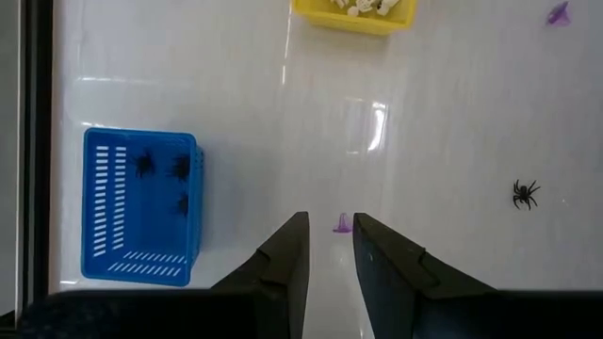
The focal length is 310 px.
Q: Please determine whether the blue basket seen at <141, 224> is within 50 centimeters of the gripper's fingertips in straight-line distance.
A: Yep.
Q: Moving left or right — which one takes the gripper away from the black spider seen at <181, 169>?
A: right
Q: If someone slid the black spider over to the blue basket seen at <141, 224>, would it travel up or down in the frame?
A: down
